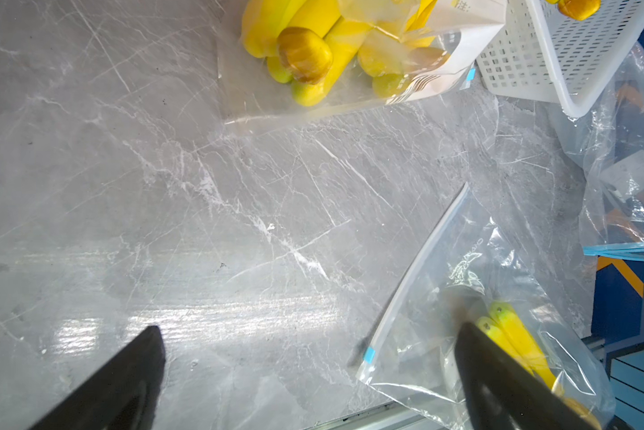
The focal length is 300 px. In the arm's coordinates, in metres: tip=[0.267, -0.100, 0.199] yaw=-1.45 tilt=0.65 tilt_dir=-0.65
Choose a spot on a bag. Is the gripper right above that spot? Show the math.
Bag: pixel (468, 279)
Where the gripper would land: (212, 228)
Gap right in the picture: about 0.343 m
Gap up in the picture: about -0.101 m
Picture right, in the arm's axes = (cos(yaw), sin(yaw)) = (cos(-1.45), sin(-1.45)) = (0.121, -0.993)
Picture up, in the arm's axes = (-sin(yaw), cos(yaw)) = (0.993, 0.121)
Move = gap right * picture right + gap up * picture up = 0.343 * (0.121, -0.993) + (-0.101) * (0.993, 0.121) = (-0.059, -0.353) m
New position = tip + move = (0.267, -0.100) + (-0.059, -0.353) = (0.208, -0.453) m
Length of the move = sqrt((-0.059)^2 + (-0.353)^2) = 0.358 m
Lined up (within 0.02 m)? 0.358 >= 0.02, so no
